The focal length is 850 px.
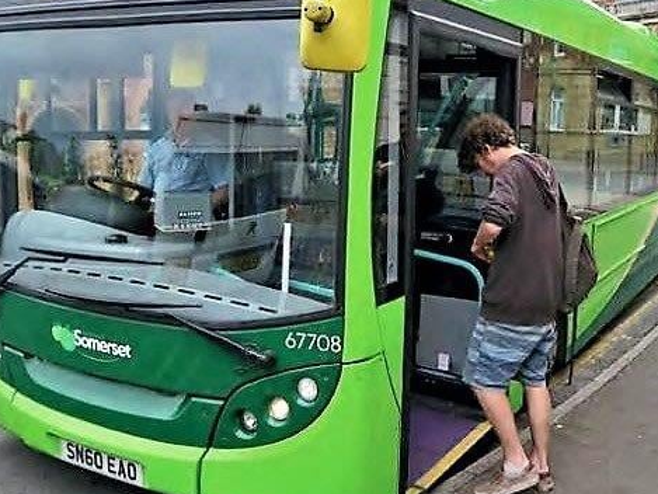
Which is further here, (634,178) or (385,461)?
(634,178)

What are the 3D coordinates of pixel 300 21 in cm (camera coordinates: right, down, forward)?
(-10, -77, 289)

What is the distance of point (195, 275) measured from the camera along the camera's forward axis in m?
3.47

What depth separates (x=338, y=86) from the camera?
3.17 m

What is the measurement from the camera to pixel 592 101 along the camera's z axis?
630 centimetres

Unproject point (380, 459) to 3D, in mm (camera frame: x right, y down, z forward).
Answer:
(211, 857, 3453)

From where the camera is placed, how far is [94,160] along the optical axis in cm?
388

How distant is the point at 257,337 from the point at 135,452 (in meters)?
0.74

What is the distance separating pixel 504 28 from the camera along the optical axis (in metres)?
4.43

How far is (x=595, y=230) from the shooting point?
6.26 metres

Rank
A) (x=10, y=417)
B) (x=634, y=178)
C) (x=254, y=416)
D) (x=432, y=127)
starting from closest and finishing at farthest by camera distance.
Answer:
(x=254, y=416) < (x=10, y=417) < (x=432, y=127) < (x=634, y=178)

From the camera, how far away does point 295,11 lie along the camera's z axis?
316 centimetres

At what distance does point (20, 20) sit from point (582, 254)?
2891 millimetres

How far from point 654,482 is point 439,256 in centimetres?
165

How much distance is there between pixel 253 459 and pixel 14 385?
1.31m

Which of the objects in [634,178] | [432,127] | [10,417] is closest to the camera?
[10,417]

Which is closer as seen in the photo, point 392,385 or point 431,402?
point 392,385

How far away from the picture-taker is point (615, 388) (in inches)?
231

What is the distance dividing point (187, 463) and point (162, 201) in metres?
1.07

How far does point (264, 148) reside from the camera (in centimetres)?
338

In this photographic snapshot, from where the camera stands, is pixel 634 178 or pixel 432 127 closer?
pixel 432 127

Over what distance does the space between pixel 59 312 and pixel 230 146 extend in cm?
102

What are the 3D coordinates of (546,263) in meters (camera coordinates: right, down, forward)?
(0.99, 0.07, 3.79)
